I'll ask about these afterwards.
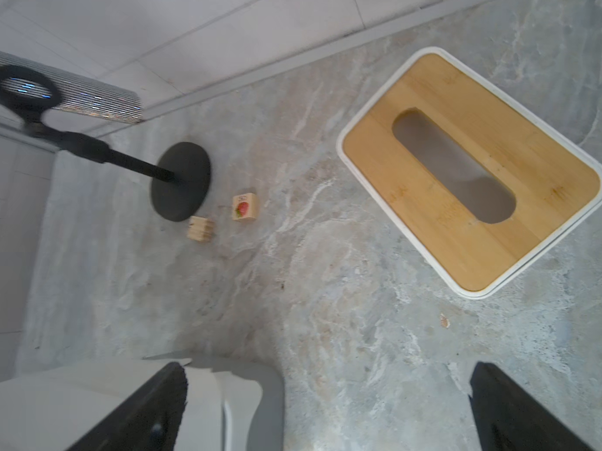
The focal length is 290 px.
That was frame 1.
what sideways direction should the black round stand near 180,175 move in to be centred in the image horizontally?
right
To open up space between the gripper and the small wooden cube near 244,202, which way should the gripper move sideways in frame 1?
right
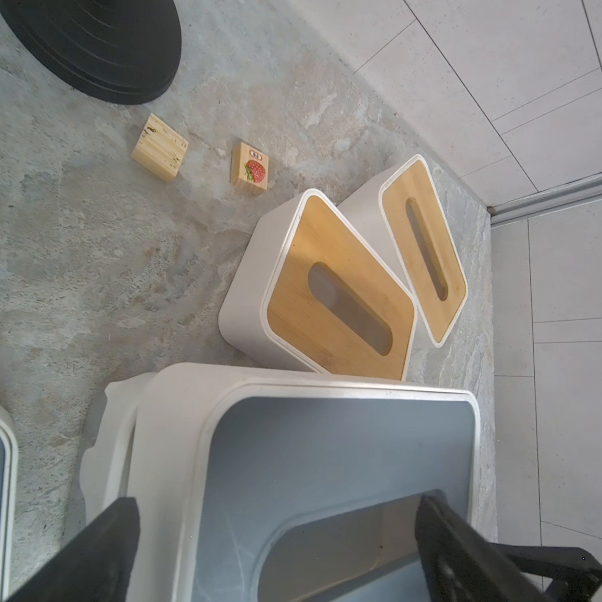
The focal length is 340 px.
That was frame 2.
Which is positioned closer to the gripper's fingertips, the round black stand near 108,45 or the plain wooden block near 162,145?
the plain wooden block
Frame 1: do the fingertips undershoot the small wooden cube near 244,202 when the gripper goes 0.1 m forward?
yes
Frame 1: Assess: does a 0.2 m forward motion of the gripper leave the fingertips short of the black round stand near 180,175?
yes
